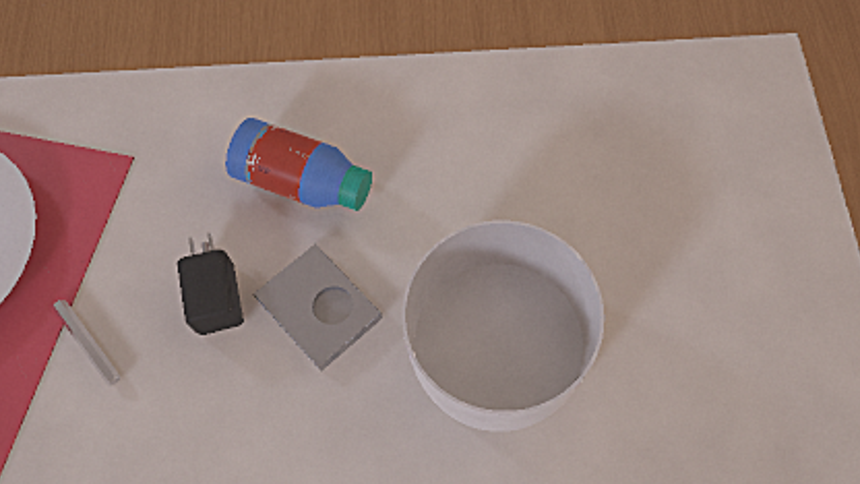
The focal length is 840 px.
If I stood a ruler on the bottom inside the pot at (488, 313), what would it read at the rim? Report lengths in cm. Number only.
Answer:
7
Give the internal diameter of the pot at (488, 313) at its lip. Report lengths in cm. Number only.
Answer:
12
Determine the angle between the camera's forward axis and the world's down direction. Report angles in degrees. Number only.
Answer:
23
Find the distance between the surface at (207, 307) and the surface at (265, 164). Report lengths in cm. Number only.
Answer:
10
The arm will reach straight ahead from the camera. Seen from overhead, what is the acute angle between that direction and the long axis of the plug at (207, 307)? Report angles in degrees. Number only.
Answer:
9
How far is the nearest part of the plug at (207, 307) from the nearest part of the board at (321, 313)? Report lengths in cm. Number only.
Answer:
1
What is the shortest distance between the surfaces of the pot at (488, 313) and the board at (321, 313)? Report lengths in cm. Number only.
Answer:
2
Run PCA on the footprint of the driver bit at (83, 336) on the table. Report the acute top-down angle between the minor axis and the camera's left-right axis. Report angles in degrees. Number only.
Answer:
35
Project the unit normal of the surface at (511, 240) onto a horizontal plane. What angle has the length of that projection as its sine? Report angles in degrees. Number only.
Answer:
89
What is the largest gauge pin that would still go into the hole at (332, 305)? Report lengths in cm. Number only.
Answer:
3
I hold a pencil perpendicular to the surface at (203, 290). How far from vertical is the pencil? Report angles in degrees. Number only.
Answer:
0
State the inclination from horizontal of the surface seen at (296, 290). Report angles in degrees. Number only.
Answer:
0
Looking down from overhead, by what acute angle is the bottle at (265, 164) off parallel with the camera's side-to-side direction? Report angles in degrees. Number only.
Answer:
22
